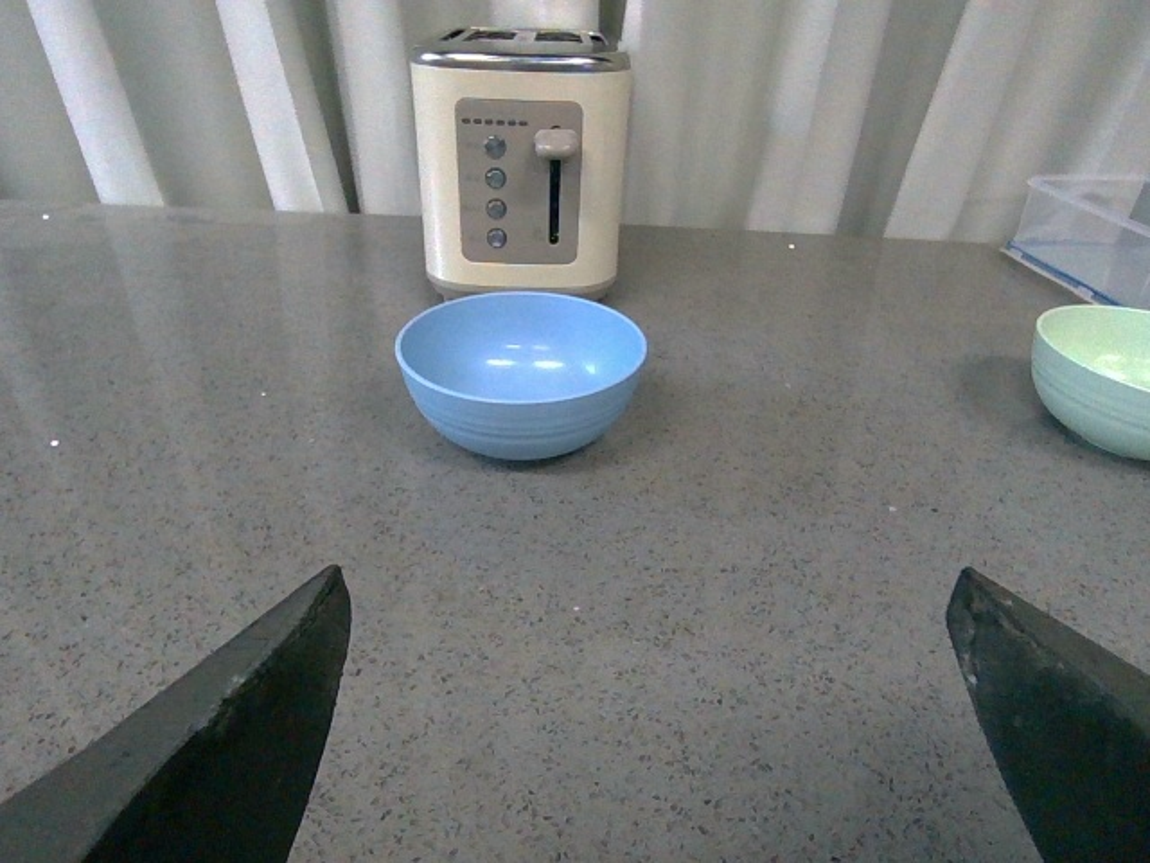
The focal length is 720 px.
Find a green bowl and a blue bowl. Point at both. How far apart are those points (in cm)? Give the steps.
Green bowl: pixel (1091, 349), depth ≈ 47.8 cm
Blue bowl: pixel (521, 376), depth ≈ 45.5 cm
Difference across the image ≈ 38.2 cm
Depth difference = 47.8 - 45.5 = 2.3 cm
Distance = √(difference across the image² + depth difference²) = √(38.2² + 2.3²) = 38.3 cm
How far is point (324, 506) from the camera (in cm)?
35.3
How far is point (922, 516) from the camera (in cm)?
36.2
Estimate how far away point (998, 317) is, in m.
0.599
